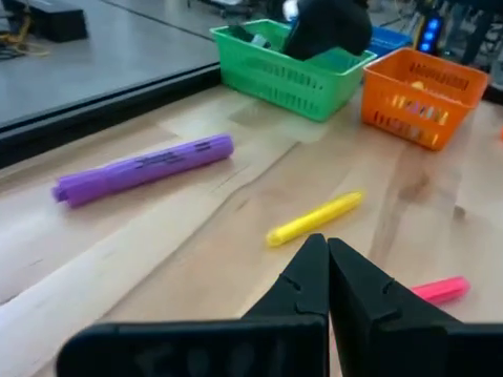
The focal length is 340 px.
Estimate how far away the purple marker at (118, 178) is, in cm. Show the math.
True size ≈ 12.1 cm
Edges: (53, 196), (234, 147)
Size in pixels = √((234 - 53)² + (196 - 147)²) = 188 px
Distance = focal length × true size / size in pixels = 340 × 12.1 / 188 = 21.9 cm
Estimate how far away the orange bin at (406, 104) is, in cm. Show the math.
True size ≈ 10.0 cm
Edges: (364, 79), (468, 114)
Size in pixels = √((468 - 364)² + (114 - 79)²) = 110 px
Distance = focal length × true size / size in pixels = 340 × 10.0 / 110 = 30.9 cm
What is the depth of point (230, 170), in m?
0.26
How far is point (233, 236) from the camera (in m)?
0.21
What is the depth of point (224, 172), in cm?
25.5
